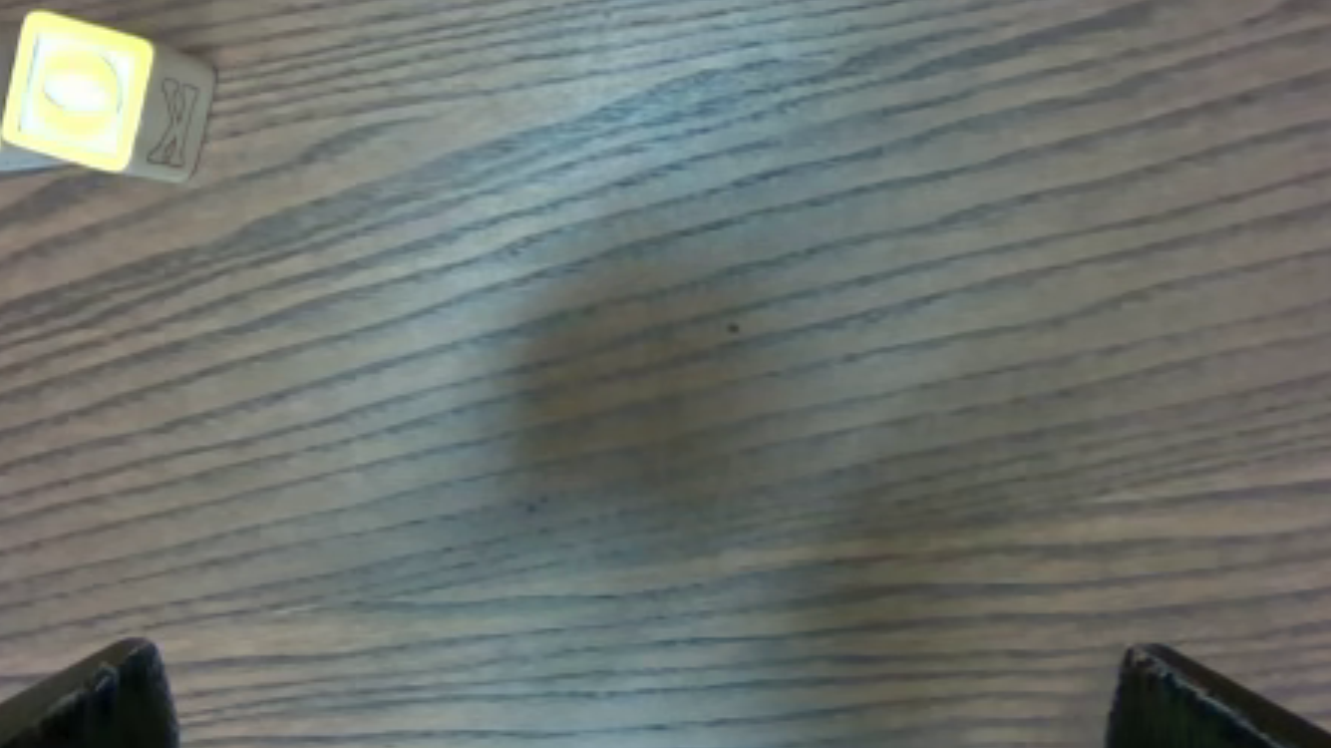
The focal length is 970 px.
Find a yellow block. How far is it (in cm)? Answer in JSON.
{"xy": [82, 70], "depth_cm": 20.9}
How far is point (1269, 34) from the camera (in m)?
0.229
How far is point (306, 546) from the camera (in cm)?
24.9
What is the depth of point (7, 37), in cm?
21.4
